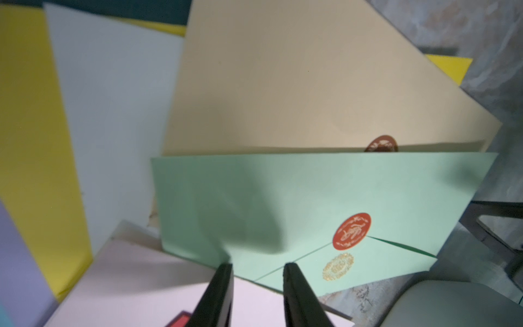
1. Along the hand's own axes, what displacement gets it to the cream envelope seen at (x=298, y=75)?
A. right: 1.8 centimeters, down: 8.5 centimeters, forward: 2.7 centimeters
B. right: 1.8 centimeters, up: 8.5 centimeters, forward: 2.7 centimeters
B
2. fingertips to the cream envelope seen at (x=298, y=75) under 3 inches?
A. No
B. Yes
A
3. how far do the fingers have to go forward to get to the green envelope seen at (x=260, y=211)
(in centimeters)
1.6 centimeters
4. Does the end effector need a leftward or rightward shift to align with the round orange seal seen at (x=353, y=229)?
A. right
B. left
A
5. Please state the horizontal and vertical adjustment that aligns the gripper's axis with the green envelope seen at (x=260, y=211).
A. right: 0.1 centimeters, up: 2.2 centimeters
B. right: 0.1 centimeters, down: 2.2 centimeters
A
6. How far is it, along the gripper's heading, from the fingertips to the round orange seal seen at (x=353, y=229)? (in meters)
0.031 meters
